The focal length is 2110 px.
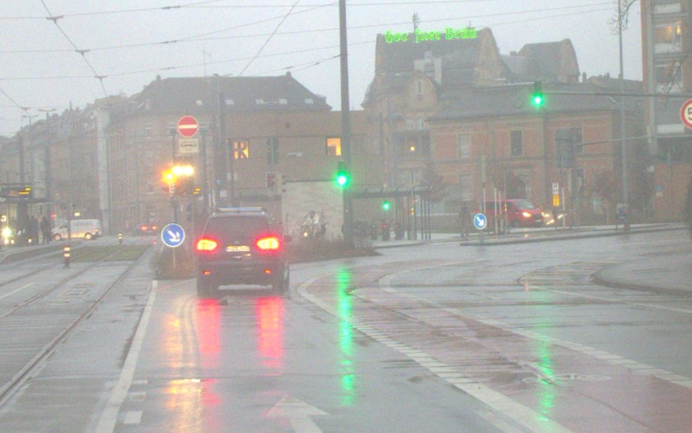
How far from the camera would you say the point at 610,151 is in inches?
1617

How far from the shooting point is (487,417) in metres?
15.7

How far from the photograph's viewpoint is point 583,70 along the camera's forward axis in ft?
135

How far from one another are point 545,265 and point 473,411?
84.6 feet

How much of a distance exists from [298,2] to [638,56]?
65.0ft

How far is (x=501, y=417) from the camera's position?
51.3 feet

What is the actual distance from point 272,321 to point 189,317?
2.17 metres

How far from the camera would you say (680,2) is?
40.8m

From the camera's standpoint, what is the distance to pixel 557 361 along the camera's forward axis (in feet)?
135

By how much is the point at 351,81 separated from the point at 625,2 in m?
19.3

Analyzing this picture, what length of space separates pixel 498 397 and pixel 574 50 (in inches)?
978

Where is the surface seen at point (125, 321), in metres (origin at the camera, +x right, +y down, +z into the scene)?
(-5.74, 2.72, 55.01)

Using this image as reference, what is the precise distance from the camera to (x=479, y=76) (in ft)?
135

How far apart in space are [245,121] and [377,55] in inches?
164

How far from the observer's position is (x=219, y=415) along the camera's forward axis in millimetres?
59636

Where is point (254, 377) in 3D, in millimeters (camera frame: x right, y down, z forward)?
(-2403, 4174, 55154)

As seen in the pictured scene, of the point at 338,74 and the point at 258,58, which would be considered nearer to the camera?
the point at 338,74

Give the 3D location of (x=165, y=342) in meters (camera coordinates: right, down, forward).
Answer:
(-4.73, 3.25, 55.10)

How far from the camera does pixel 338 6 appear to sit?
59.4m
